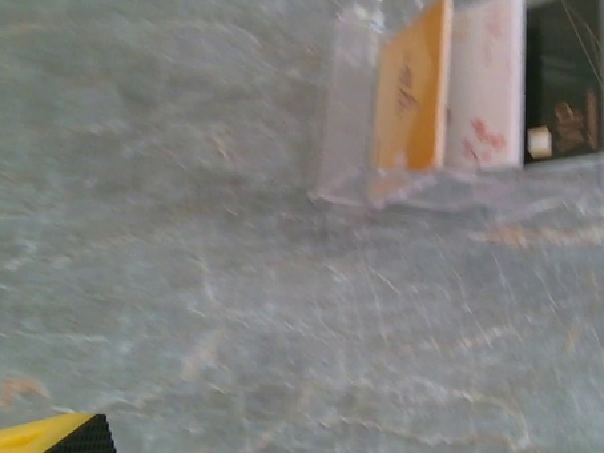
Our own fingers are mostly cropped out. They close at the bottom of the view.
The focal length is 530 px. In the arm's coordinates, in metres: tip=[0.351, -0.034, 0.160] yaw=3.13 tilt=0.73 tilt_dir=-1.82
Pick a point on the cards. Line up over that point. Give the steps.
Cards: at (487, 81)
Spot straight below the gripper: (299, 405)
Offset right in the picture ≈ 0.075 m
Offset up in the picture ≈ 0.137 m
Picture right, in the arm's axes = (cos(yaw), sin(yaw)) = (cos(3.13), sin(3.13)) = (-1.000, 0.012)
Picture up, in the arm's axes = (-sin(yaw), cos(yaw)) = (-0.012, -1.000)
Move = offset right × picture right + offset up × picture up = 0.075 × (-1.000, 0.012) + 0.137 × (-0.012, -1.000) = (-0.077, -0.136) m
Goal = tip + move = (0.351, -0.034) + (-0.077, -0.136) = (0.274, -0.170) m
Distance to move = √((-0.077)² + (-0.136)²) = 0.156 m
Lined up to begin with (within 0.02 m)? 0.156 ≥ 0.02, so no
